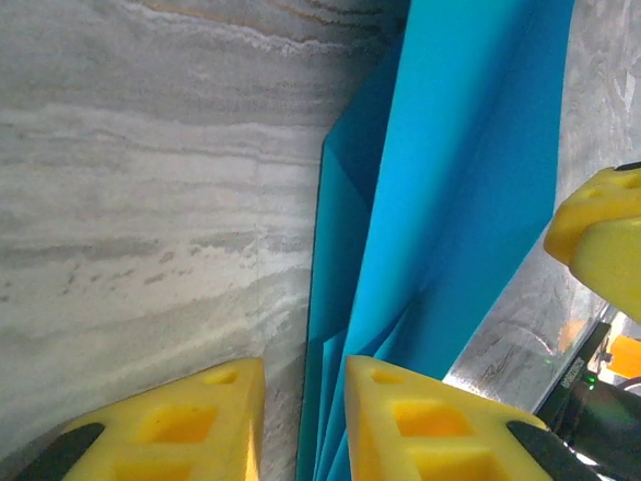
Q: What three-part shift, in the hand's frame, reaches the folded layers at x=455, y=152? Use centimetres.
A: 4 right, 4 up, 3 forward
